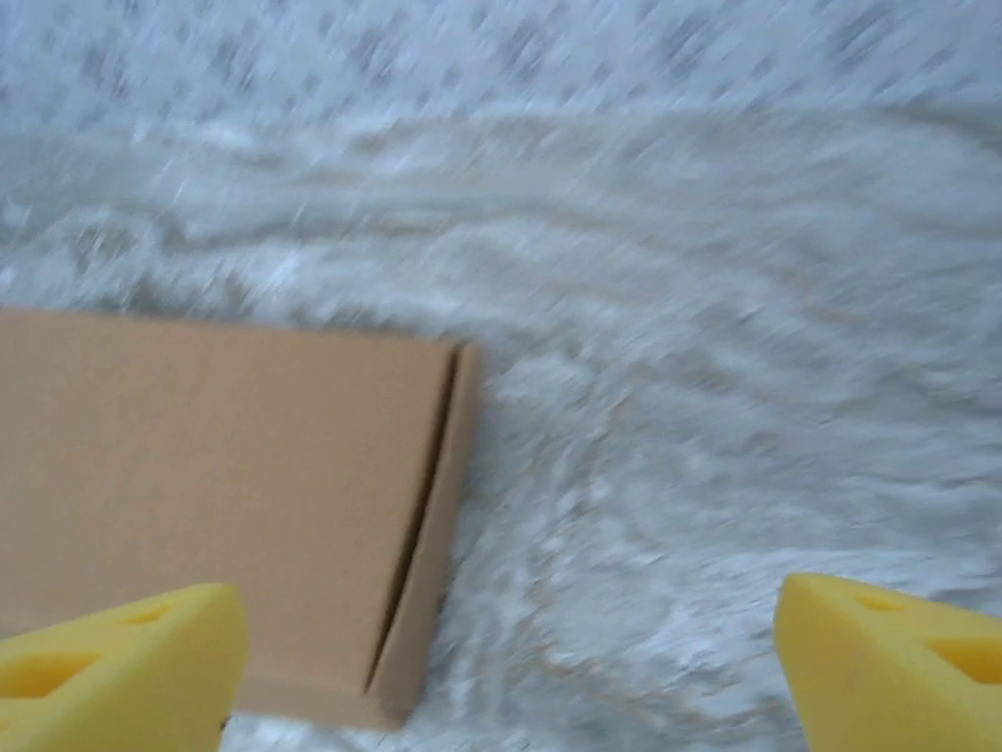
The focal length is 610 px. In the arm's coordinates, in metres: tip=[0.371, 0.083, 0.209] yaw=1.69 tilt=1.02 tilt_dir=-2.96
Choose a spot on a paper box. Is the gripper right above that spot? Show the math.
Paper box: pixel (205, 519)
Going straight down, the gripper lands at: (563, 712)
Gap right in the image ≈ -0.144 m
Gap up in the image ≈ 0.071 m
Image right, in the arm's axes = (cos(yaw), sin(yaw)) = (cos(1.69), sin(1.69)) = (-0.119, 0.993)
Image up, in the arm's axes = (-sin(yaw), cos(yaw)) = (-0.993, -0.119)
Move = gap right · image right + gap up · image up = -0.144 · (-0.119, 0.993) + 0.071 · (-0.993, -0.119) = (-0.053, -0.151) m
Goal = tip + move = (0.371, 0.083) + (-0.053, -0.151) = (0.318, -0.068) m
Distance to move = √((-0.053)² + (-0.151)²) = 0.160 m
Lined up (within 0.02 m)? 0.160 ≥ 0.02, so no
